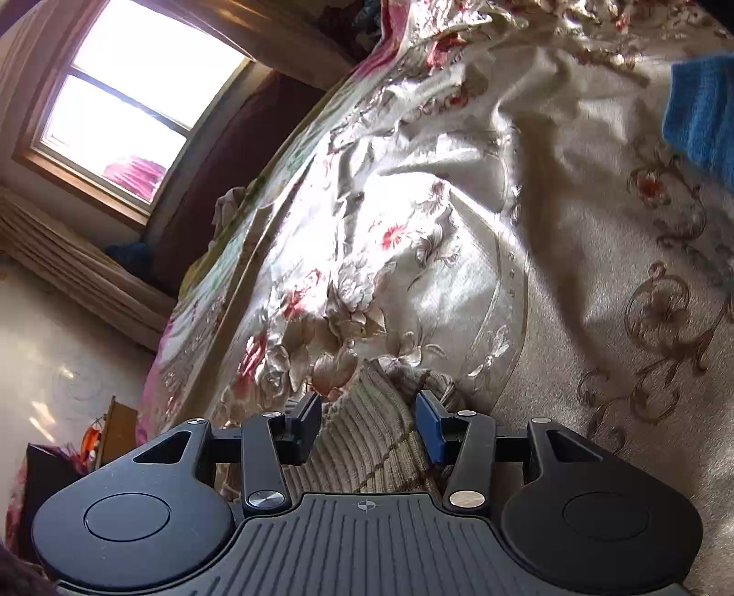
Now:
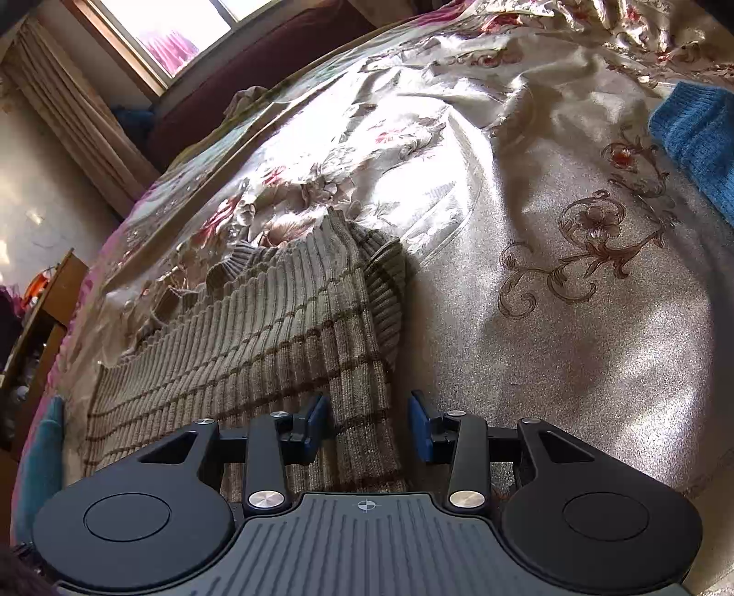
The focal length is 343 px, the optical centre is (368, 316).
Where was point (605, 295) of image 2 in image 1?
[688, 401]
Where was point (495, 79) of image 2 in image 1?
[473, 122]
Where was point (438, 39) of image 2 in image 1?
[391, 90]
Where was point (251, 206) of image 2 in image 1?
[281, 348]
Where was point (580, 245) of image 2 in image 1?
[654, 349]
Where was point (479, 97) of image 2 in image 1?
[469, 156]
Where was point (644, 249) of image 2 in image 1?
[717, 332]
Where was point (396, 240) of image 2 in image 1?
[458, 388]
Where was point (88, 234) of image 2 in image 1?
[125, 376]
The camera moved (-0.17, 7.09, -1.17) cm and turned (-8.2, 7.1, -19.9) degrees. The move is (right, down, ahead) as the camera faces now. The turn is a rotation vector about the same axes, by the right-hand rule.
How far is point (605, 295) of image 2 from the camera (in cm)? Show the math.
Same point in image 1: (688, 401)
Lens distortion: too large to triangulate
Estimated depth ≈ 12.5 cm
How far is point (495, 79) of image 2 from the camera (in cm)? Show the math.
Same point in image 1: (473, 122)
Lens distortion: too large to triangulate
Estimated depth ≈ 30.5 cm
